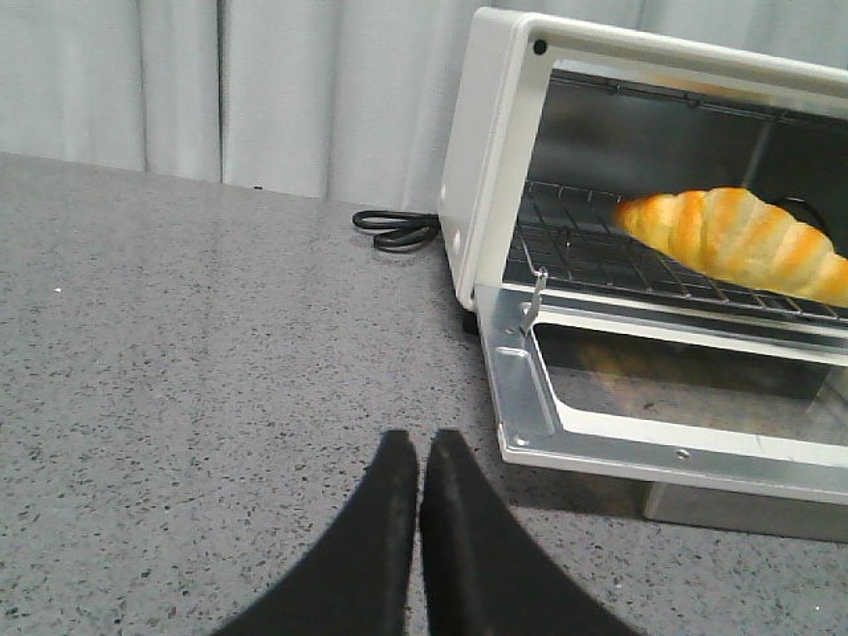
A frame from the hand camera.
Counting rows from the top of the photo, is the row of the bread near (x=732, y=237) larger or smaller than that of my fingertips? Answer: Smaller
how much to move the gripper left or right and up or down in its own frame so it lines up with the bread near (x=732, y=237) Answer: Right 18.4 cm, down 3.4 cm
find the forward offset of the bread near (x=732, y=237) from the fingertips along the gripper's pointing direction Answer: Roughly 27.2 cm
